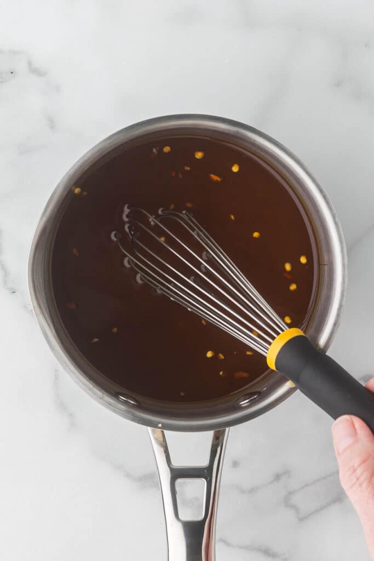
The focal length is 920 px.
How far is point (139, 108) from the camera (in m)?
0.576
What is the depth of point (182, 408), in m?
0.534
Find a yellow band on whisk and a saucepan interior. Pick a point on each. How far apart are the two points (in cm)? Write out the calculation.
Yellow band on whisk: pixel (280, 344), depth ≈ 48.1 cm
Saucepan interior: pixel (313, 324), depth ≈ 53.5 cm
Gap in the image plane ≈ 2.6 cm
Depth gap = 53.5 - 48.1 = 5.4 cm
Straight-line distance = √(gap in the image plane² + depth gap²) = √(2.6² + 5.4²) = 6.0 cm
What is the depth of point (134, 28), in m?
0.577
